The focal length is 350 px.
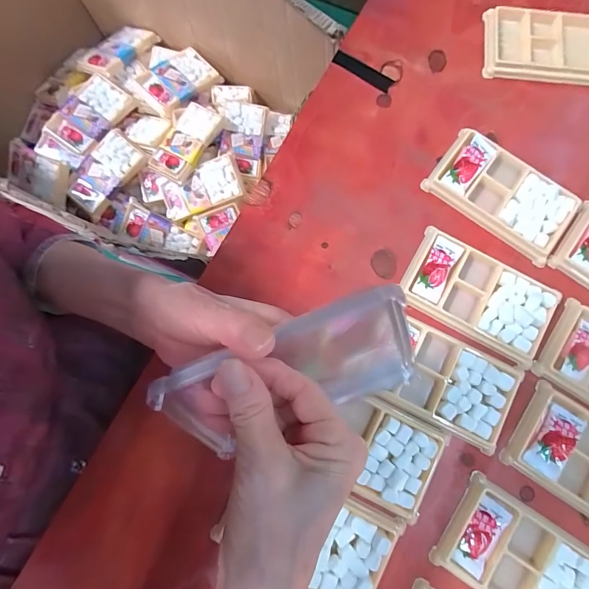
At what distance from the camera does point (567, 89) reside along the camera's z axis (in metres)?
0.354

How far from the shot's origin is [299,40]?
0.549m

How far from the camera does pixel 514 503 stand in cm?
26.1

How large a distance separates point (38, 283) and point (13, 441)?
0.119 metres

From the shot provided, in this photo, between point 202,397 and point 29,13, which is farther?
point 29,13

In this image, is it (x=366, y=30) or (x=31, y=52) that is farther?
(x=31, y=52)

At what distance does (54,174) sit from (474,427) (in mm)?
696

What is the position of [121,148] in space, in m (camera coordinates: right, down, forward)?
(-0.275, -0.234, 0.627)

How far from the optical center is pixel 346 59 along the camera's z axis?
1.261 ft

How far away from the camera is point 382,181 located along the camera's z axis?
346mm

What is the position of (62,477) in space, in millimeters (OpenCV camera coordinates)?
(-204, 165, 328)

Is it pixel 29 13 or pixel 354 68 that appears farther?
pixel 29 13

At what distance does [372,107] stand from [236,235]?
191 millimetres

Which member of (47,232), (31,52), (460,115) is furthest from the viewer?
(31,52)

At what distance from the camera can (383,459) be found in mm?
277

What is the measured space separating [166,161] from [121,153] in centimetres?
7.8

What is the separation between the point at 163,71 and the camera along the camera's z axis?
66.3 cm

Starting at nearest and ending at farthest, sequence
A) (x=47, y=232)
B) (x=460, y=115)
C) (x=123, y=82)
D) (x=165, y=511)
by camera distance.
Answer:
(x=165, y=511)
(x=47, y=232)
(x=460, y=115)
(x=123, y=82)

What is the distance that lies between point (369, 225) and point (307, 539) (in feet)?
0.878

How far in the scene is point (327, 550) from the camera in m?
0.261

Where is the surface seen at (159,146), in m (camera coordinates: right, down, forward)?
(-0.215, -0.239, 0.623)

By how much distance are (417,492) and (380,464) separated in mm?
37

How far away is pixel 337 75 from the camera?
1.254 feet
